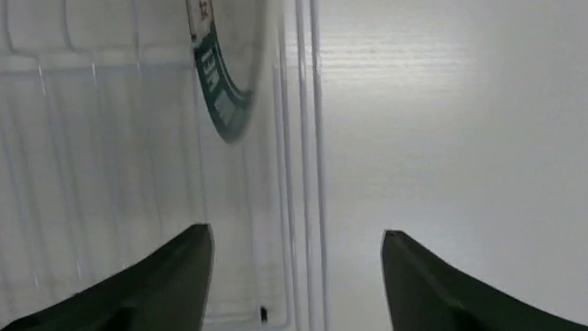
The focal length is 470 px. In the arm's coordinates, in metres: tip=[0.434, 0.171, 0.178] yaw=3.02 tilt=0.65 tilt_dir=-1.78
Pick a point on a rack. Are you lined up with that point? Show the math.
Rack: at (69, 147)
Spot straight below the gripper: (277, 147)
Offset right in the image: about -0.142 m
Offset up in the image: about 0.003 m
Image right, in the arm's axes = (cos(yaw), sin(yaw)) = (cos(3.02), sin(3.02)) = (-0.993, 0.121)
Image up, in the arm's axes = (-sin(yaw), cos(yaw)) = (-0.121, -0.993)
Move = offset right * image right + offset up * image up = -0.142 * (-0.993, 0.121) + 0.003 * (-0.121, -0.993) = (0.141, -0.020) m
New position = tip + move = (0.434, 0.171) + (0.141, -0.020) = (0.575, 0.151) m
Distance to move = sqrt(0.141^2 + (-0.020)^2) = 0.142 m
Lined up (within 0.02 m)? 0.142 >= 0.02, so no
